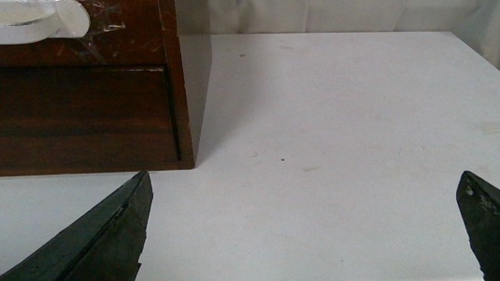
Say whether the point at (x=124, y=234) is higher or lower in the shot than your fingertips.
Lower

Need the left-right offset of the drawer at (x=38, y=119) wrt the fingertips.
Left: 208 millimetres

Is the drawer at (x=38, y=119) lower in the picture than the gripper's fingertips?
No

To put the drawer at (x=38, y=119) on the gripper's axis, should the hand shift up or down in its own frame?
Down

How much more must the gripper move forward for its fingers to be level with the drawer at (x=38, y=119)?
194 millimetres

